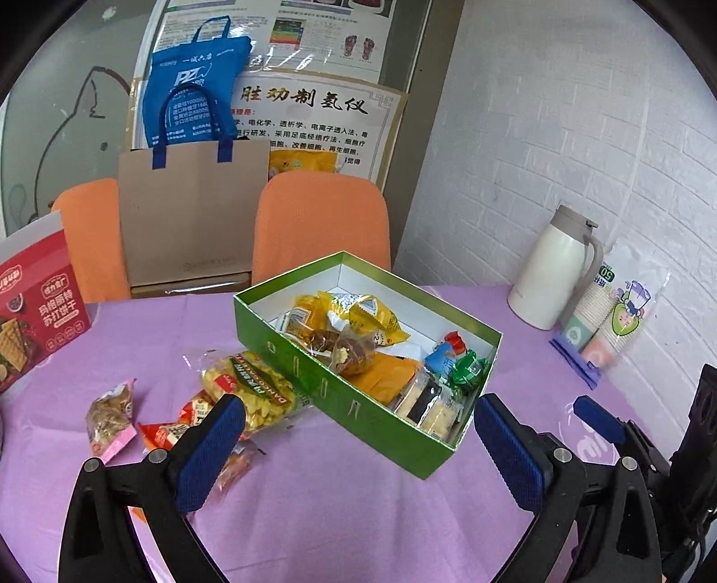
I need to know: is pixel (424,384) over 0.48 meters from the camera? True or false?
false

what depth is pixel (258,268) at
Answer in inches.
24.4 inches

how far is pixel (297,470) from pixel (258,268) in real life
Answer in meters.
0.497 meters

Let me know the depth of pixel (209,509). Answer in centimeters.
15.2 centimeters

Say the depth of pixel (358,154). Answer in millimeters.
929 millimeters

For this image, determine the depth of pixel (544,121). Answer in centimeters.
49.6 centimeters

